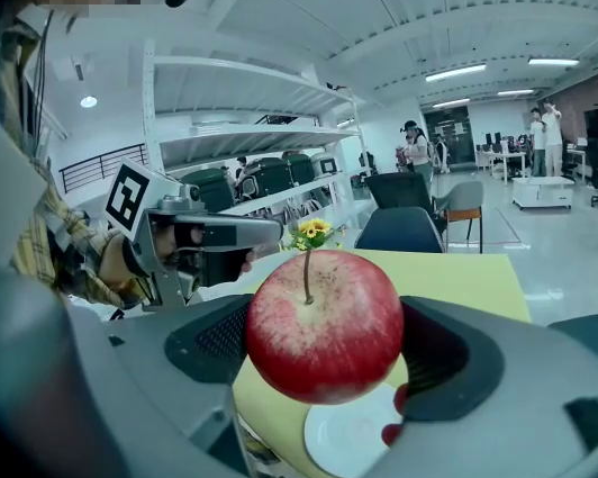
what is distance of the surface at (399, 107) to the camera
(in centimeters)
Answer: 368.3 cm
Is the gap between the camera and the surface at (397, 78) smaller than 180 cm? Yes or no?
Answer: No
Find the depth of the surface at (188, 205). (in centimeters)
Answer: 18.6 cm
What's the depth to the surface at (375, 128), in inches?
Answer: 176.0 in
